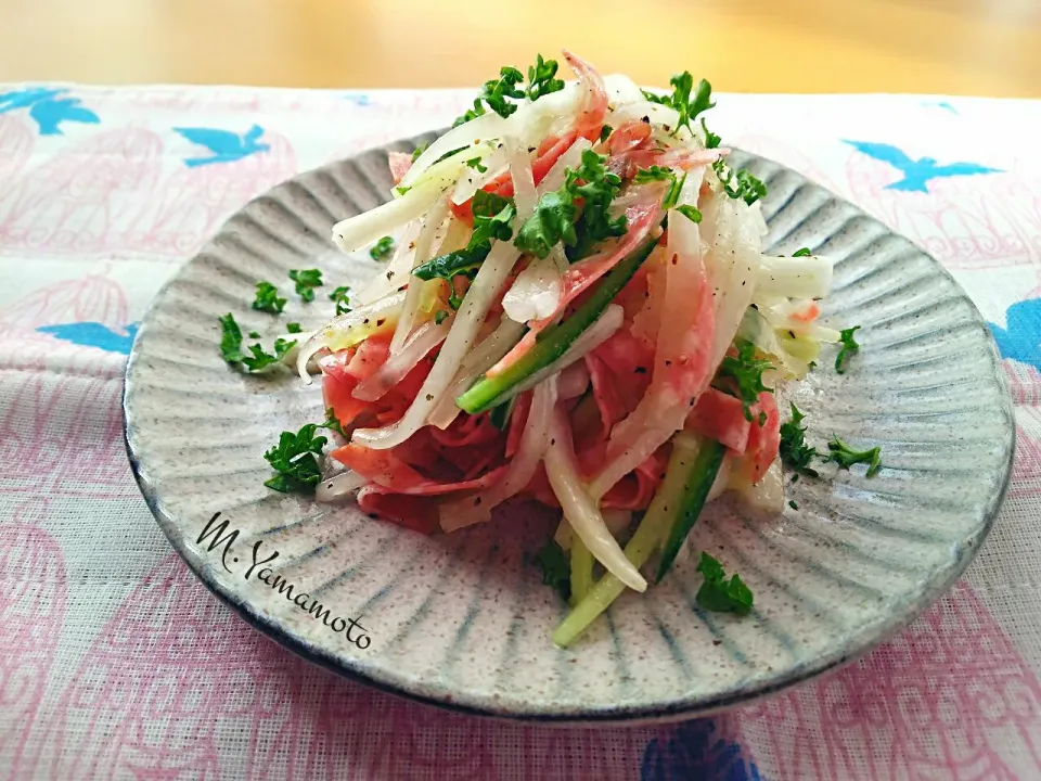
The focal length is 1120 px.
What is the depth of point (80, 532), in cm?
25.6
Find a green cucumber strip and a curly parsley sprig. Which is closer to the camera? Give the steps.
Green cucumber strip: pixel (638, 542), depth ≈ 23.8 cm
Curly parsley sprig: pixel (514, 89), depth ≈ 26.4 cm
Comparison: 23.8 < 26.4
Closer to the camera: green cucumber strip
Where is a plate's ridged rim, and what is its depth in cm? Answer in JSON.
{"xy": [611, 712], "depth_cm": 19.5}
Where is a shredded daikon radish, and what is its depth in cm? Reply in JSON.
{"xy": [451, 344], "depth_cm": 24.5}
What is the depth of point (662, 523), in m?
0.239
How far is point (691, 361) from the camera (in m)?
0.237
